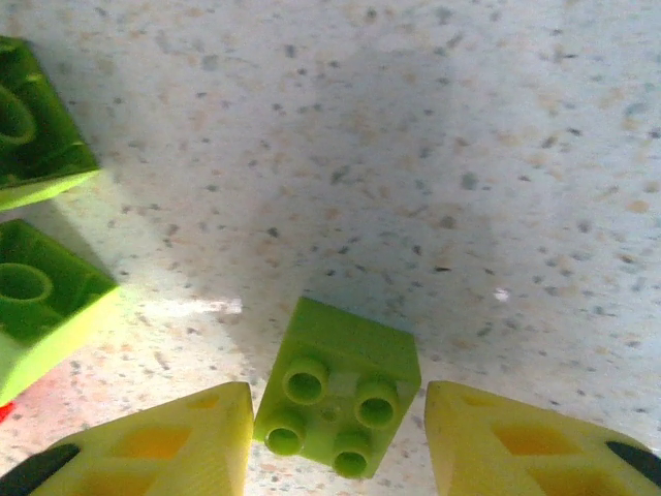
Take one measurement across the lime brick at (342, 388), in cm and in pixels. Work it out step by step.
Physical size ~ 3.6 cm
Endpoints: (317, 461), (366, 319)
Size in pixels = sqrt((366 - 317)**2 + (461 - 319)**2) = 150 px
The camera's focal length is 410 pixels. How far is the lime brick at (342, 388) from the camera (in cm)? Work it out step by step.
Distance = focal length * physical size / size in pixels = 410 * 3.6 / 150 = 9.8 cm
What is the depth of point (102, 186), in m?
0.10
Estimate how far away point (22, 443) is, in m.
0.13
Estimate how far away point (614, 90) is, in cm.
8.0
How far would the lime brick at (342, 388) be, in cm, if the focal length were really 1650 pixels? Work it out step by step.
Distance = focal length * physical size / size in pixels = 1650 * 3.6 / 150 = 39.6 cm
